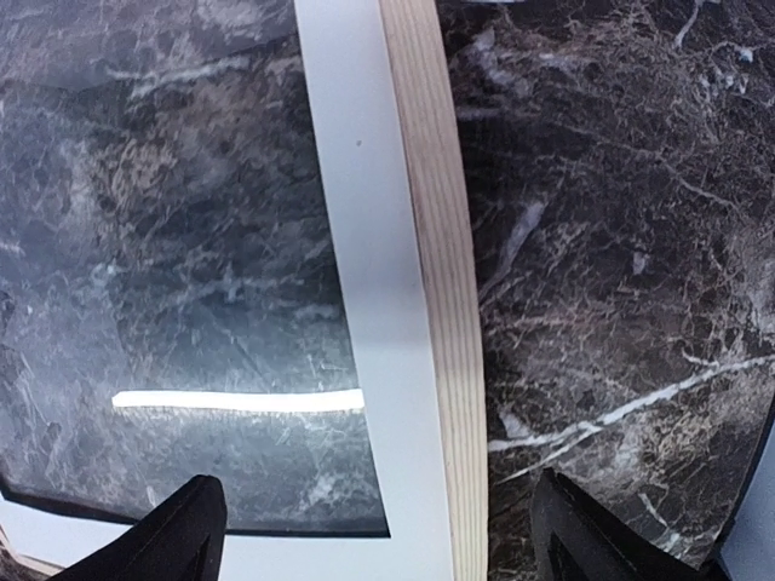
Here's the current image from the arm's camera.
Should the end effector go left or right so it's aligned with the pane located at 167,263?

It's left for the pane located at 167,263.

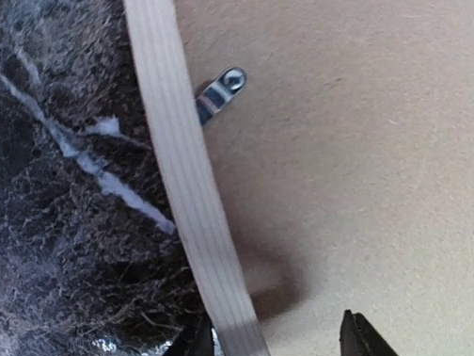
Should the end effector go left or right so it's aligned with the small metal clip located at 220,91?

It's left for the small metal clip located at 220,91.

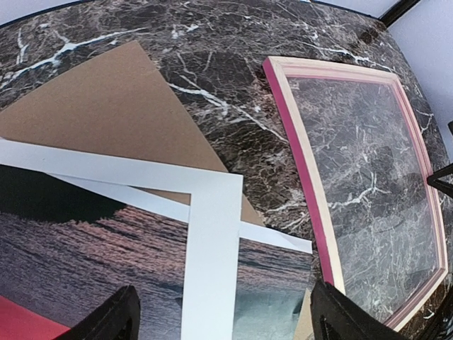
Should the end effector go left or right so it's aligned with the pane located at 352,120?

It's right for the pane located at 352,120.

